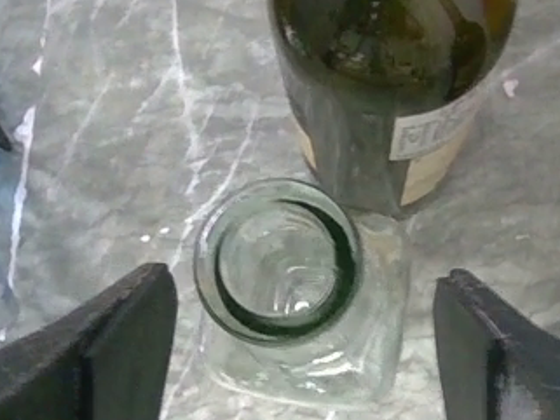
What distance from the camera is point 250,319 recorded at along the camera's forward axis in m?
0.131

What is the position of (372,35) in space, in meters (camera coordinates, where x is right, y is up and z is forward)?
(0.025, 0.047, 0.201)

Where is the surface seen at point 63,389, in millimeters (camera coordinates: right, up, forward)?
(-26, -22, 94)

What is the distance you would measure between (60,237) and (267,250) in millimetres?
296

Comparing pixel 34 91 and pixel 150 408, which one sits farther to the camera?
pixel 34 91

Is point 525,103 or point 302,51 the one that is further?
point 525,103

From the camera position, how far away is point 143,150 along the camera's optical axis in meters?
0.412

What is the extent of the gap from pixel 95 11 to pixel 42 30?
3.1cm

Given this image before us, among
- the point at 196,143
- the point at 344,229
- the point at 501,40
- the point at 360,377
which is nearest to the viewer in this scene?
the point at 344,229

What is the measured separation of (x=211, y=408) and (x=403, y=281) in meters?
0.115

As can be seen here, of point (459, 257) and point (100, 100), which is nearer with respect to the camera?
point (459, 257)

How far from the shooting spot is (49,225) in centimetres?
40.8

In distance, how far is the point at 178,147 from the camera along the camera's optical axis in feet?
1.346

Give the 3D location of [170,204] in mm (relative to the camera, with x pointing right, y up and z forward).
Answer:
(-57, 3, 404)

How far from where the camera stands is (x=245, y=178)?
0.403 metres

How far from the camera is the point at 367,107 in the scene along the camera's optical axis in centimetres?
22.0

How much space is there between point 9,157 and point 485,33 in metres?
0.296

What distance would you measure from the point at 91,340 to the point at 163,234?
29.8 cm

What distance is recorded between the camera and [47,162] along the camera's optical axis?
416 millimetres

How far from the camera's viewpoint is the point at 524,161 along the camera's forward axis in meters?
0.390

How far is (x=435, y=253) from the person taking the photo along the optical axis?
1.261 ft

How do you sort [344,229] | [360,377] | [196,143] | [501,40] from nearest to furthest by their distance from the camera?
1. [344,229]
2. [501,40]
3. [360,377]
4. [196,143]
